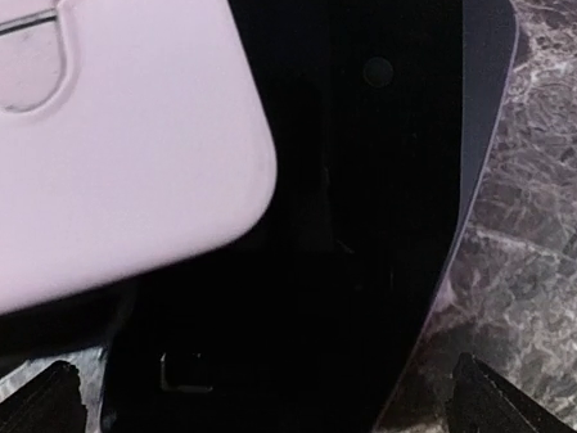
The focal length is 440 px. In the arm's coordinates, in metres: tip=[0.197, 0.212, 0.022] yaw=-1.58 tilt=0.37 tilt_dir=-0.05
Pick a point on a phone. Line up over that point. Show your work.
Phone: at (261, 351)
Going straight down, the gripper lands at: (267, 381)
Error right in the picture ≈ -0.001 m
Error up in the picture ≈ 0.009 m
Picture right, in the arm's axes = (cos(yaw), sin(yaw)) = (cos(-1.58), sin(-1.58)) = (-0.009, -1.000)
Picture up, in the arm's axes = (-sin(yaw), cos(yaw)) = (1.000, -0.009)
Move = error right × picture right + error up × picture up = -0.001 × (-0.009, -1.000) + 0.009 × (1.000, -0.009) = (0.009, 0.001) m
Goal = tip + move = (0.197, 0.212) + (0.009, 0.001) = (0.206, 0.213) m
Length of the move = √(0.009² + 0.001²) = 0.009 m
Already lined up (within 0.02 m)? 0.009 < 0.02, so yes
